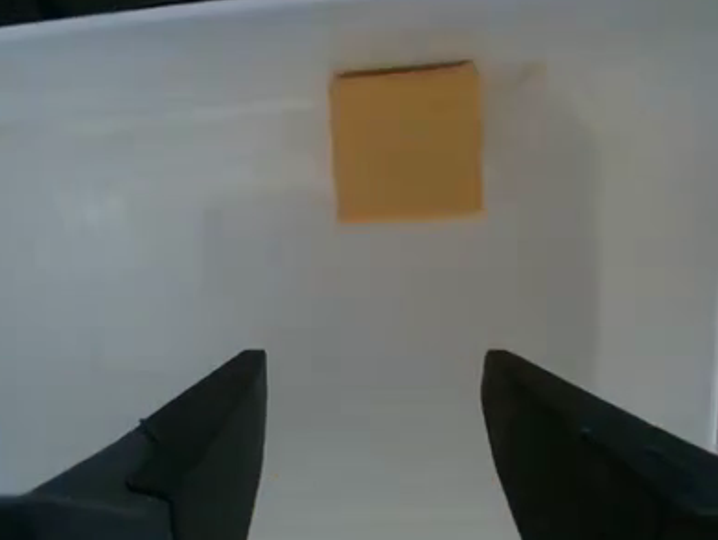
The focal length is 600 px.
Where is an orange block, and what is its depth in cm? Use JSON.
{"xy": [407, 142], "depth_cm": 12.0}
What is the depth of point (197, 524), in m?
0.069
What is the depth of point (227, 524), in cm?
8.2
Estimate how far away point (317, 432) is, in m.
0.172
